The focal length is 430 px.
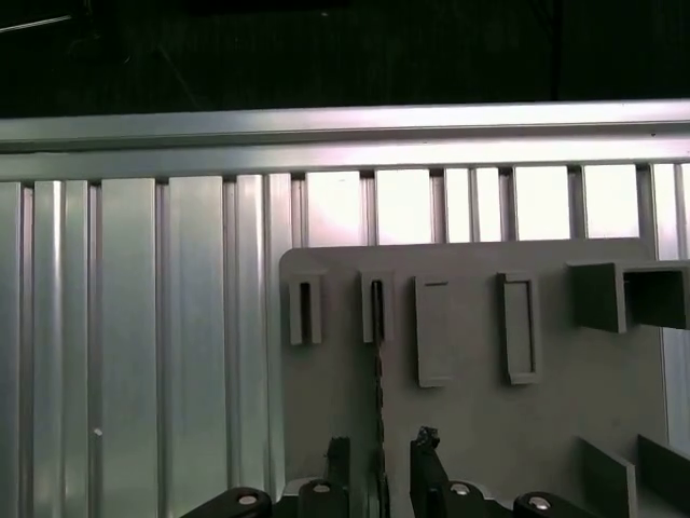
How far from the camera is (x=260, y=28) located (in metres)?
1.061

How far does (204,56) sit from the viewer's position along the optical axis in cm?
105.9

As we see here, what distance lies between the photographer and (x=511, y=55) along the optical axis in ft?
3.464

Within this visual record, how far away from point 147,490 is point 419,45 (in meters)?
1.101

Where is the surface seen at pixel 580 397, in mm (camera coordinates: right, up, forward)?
(129, -73, 232)

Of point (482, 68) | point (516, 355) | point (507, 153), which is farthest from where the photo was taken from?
point (482, 68)

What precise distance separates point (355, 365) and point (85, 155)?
0.642ft

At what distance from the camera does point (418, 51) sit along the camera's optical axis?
105.7 centimetres

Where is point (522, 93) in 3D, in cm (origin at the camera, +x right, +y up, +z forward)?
(44.0, 42.2, 105.1)

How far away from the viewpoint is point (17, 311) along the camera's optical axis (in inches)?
9.45

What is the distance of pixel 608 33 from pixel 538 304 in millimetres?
1176

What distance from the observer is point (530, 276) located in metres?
0.223

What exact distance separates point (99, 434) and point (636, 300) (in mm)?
307

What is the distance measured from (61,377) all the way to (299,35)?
1.039 meters

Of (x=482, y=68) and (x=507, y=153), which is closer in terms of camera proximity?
(x=507, y=153)

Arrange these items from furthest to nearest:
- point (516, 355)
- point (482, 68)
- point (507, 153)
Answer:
point (482, 68) → point (507, 153) → point (516, 355)

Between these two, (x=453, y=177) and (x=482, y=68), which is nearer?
(x=453, y=177)

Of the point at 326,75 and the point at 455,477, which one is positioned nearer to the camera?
the point at 455,477

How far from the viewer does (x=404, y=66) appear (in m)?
1.056

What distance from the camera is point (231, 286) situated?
0.794ft

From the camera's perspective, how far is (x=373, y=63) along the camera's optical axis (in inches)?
41.61

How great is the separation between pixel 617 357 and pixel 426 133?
0.164 metres

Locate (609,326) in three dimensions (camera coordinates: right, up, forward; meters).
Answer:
(0.126, -0.030, 0.202)
